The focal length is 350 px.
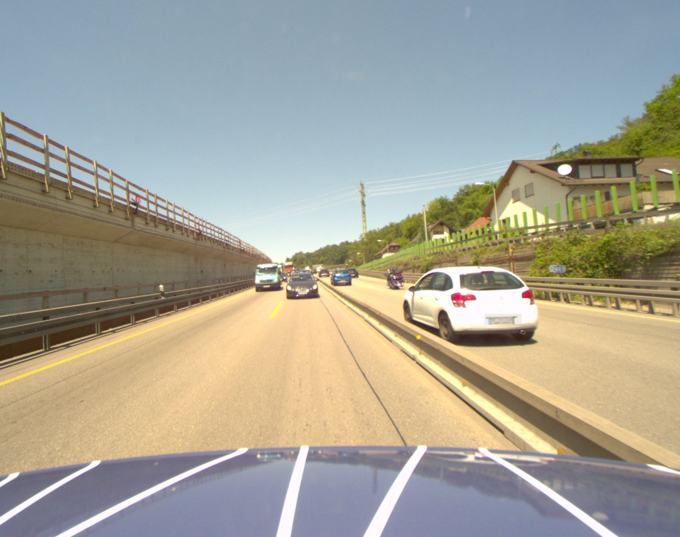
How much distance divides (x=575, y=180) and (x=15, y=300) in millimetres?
39432

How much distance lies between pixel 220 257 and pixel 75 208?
2469 centimetres

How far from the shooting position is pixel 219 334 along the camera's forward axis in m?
9.24

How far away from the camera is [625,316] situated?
1114 centimetres

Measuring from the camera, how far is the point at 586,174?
33.8 metres

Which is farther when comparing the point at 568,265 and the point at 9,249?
the point at 568,265

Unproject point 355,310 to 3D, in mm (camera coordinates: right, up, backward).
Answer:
(455, -1563, -12798)

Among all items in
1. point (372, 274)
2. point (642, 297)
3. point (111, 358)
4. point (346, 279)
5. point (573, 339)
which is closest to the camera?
point (573, 339)

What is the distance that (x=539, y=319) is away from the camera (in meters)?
5.27

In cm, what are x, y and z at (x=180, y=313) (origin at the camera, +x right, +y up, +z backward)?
(-723, -202, -1479)

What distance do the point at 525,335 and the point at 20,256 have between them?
14.2 m

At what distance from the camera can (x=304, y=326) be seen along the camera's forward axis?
10273 millimetres

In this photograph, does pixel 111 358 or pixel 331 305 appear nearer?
pixel 111 358

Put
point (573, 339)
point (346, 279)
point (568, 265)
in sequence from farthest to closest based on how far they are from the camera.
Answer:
point (346, 279) > point (568, 265) > point (573, 339)

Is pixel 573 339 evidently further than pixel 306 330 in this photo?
No

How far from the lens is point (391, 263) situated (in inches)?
1723

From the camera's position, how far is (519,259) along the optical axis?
18.5 meters

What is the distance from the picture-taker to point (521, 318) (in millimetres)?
5271

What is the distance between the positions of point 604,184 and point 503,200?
1040cm

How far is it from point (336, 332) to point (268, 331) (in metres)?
1.91

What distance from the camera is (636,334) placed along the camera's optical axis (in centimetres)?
847

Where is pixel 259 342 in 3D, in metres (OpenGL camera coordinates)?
(-1.98, -1.77, -8.13)

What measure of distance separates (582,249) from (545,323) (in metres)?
11.8
